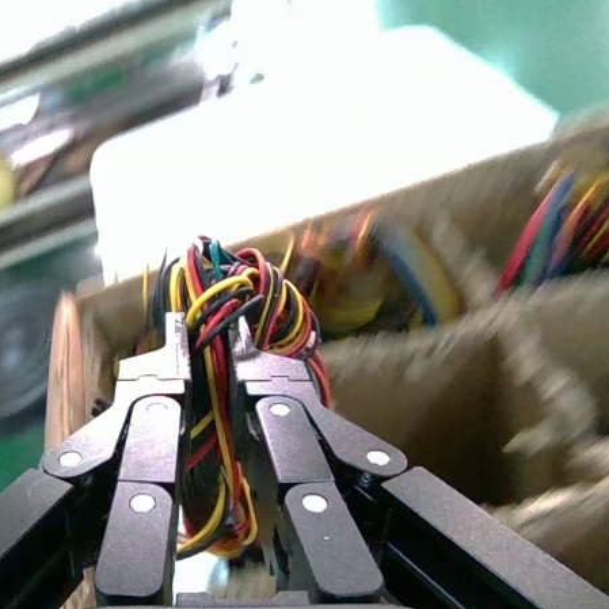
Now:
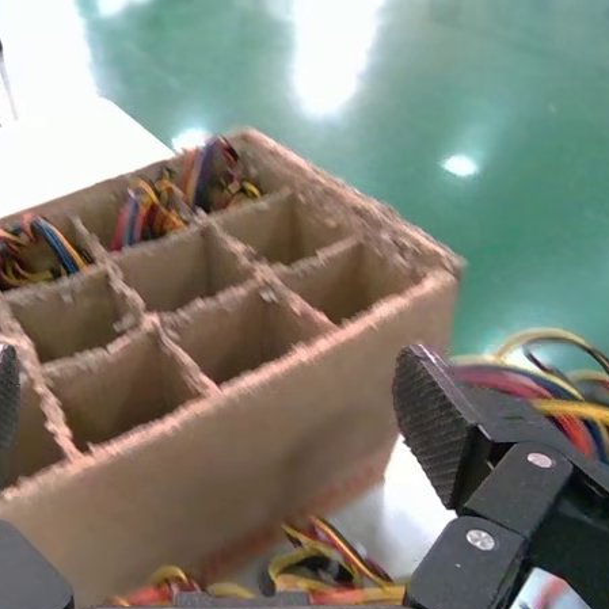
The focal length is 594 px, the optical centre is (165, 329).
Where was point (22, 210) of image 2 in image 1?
[344, 209]
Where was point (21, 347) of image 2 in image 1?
hidden
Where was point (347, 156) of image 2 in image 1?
out of view
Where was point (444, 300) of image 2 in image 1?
out of view
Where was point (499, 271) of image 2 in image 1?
out of view
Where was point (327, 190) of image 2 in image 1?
out of view
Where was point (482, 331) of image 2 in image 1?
out of view
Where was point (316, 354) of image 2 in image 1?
out of view
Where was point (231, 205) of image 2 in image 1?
out of view
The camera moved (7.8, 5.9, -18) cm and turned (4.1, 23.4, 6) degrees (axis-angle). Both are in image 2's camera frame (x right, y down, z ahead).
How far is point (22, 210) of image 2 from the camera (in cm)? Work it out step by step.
Match in image 1: (344, 209)
Lens distortion: small
Without the rotation = (344, 209) rotated by (-4.1, -23.4, -6) degrees = (85, 252)
Shift in x = 85 − 22 = 63 px
Pixels from centre = 85 − 165 = -80 px
Depth = (focal length × move right − pixels from centre × move ahead) ÷ shift = (594 × 7.8 − (-80) × (-18)) ÷ 63 = (4633.2 − 1440) ÷ 63 = 3193.2 ÷ 63 = 50.7 cm
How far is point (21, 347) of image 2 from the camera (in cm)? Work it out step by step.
Match in image 1: hidden, so can't triangulate
Depth by eye ≈ 42.0 cm
